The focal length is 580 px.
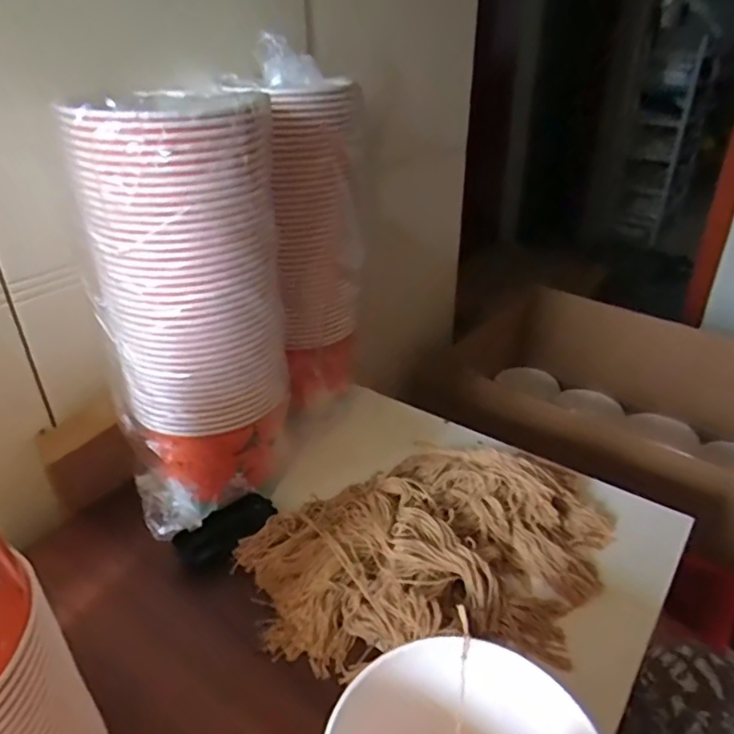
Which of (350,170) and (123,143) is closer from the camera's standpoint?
(123,143)

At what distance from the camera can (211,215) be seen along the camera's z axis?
1.563 feet

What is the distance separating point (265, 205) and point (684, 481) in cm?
87.0

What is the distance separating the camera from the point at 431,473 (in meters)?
0.68

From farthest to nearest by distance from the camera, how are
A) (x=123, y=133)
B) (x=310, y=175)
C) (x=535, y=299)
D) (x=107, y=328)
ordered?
(x=535, y=299), (x=310, y=175), (x=107, y=328), (x=123, y=133)

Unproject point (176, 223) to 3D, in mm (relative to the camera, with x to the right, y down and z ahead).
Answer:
(-158, -119, 480)

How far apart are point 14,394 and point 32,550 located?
17.5 cm

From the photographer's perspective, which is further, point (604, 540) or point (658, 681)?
point (604, 540)

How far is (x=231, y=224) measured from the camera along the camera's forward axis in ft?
1.61

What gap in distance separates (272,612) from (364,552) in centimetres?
10.5

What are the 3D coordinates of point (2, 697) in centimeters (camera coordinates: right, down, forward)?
(-21.1, 19.1, 33.6)

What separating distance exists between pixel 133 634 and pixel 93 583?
8.7 cm

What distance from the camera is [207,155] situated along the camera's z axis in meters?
0.45

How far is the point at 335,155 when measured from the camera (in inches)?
25.42

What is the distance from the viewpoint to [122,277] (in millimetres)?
509

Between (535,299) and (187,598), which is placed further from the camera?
(535,299)

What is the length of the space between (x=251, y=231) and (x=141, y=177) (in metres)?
0.10

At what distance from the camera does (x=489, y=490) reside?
0.65 metres

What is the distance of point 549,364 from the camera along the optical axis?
65.64 inches

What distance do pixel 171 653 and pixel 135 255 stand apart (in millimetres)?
355

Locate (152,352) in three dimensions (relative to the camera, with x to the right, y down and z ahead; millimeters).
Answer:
(-201, -13, 544)

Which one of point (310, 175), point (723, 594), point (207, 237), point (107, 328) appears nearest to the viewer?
point (207, 237)

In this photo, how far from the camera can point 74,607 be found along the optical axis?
0.56 meters
